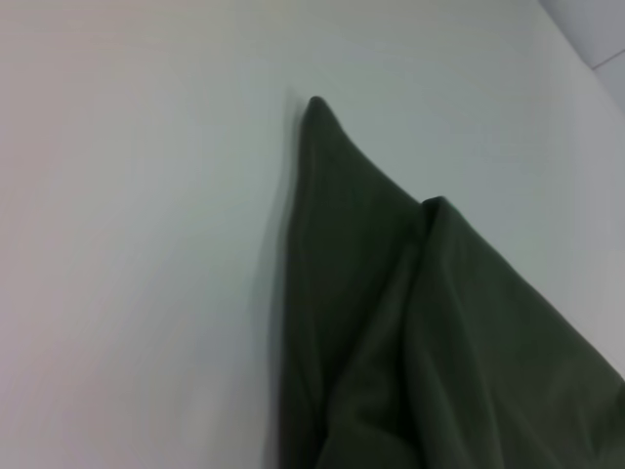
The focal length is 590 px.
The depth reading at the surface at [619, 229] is 65 cm.
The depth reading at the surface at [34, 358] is 16 cm.
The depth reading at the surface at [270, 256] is 24 cm.
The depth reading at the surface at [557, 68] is 75 cm.
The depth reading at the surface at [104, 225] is 19 cm.
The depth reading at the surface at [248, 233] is 24 cm.
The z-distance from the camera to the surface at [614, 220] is 65 cm.
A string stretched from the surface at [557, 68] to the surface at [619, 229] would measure 23 cm.
